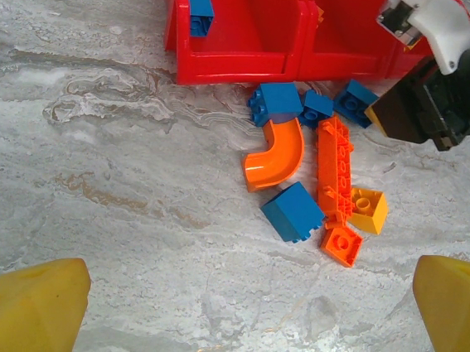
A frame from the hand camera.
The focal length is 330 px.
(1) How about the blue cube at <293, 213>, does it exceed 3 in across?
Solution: No.
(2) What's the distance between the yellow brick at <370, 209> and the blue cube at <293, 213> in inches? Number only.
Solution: 3.3
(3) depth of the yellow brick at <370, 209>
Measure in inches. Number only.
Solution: 12.0
